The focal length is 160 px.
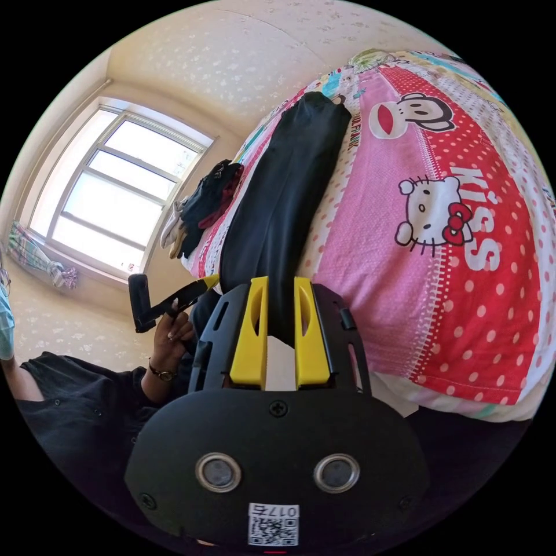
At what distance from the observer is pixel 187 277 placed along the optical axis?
144.7 centimetres

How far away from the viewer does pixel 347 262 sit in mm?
140

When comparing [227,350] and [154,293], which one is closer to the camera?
[227,350]

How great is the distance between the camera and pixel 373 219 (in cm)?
13.1

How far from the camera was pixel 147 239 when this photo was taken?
1304mm

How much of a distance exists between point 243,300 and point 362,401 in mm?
78

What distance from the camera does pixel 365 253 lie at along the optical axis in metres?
0.13

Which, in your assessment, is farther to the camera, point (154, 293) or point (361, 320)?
point (154, 293)

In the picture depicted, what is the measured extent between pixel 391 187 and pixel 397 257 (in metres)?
0.08

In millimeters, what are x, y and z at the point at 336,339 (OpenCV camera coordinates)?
(27, 26, 73)

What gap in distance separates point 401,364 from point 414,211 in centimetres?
12.3

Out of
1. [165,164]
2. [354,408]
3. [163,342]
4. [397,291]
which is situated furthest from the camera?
[165,164]

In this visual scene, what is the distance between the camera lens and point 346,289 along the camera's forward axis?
134 mm

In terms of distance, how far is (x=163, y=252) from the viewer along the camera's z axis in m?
1.30

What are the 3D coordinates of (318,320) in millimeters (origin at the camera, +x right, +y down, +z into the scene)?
(21, 19, 84)

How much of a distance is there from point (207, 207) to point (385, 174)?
66.5 cm

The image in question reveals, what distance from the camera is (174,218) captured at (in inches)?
25.76

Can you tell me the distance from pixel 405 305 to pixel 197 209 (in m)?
0.76

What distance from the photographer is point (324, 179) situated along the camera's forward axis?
0.669ft

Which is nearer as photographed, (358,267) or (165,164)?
(358,267)

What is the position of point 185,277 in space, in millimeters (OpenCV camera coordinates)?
(-930, -67, 1442)

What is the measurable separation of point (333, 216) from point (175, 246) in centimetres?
83.9

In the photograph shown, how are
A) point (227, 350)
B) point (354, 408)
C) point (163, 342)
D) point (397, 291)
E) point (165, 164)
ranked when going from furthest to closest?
point (165, 164) > point (163, 342) > point (397, 291) > point (227, 350) > point (354, 408)
